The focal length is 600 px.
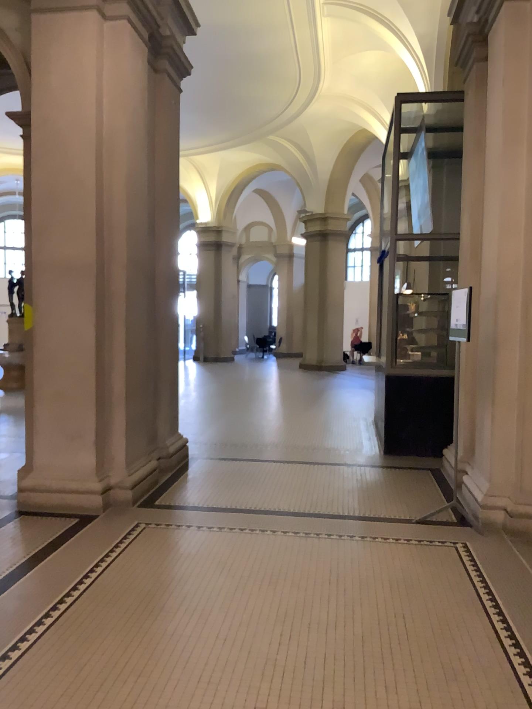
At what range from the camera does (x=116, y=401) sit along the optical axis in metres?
4.93

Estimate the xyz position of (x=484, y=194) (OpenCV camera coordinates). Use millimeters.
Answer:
(1695, -1178, 4586)

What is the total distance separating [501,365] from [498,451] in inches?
25.5

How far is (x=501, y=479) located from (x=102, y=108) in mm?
4250

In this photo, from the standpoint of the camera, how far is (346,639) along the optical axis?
9.48 ft

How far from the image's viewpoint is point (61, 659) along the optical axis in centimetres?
267

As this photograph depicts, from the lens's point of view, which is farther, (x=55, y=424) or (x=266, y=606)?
(x=55, y=424)

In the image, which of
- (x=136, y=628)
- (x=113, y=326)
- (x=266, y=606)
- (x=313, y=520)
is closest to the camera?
(x=136, y=628)

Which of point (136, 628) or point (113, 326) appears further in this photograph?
point (113, 326)

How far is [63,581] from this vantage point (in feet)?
11.3

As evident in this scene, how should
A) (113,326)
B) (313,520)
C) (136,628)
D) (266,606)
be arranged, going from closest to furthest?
1. (136,628)
2. (266,606)
3. (313,520)
4. (113,326)

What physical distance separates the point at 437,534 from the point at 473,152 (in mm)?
3007

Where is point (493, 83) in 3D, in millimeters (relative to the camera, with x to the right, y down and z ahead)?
(1734, -2003, 4520)

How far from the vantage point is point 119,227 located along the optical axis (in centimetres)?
488

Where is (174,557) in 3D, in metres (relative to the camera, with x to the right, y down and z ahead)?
(-0.59, 1.36, 3.86)

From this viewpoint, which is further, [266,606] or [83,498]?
[83,498]

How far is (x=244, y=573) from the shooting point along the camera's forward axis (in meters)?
3.62

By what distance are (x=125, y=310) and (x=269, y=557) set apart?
2315mm

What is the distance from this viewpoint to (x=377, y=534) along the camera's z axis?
14.1ft

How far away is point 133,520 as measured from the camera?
4508 millimetres

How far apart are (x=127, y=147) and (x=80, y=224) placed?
76 centimetres

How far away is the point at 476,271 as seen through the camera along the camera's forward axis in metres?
4.75

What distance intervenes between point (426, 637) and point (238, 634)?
926 mm
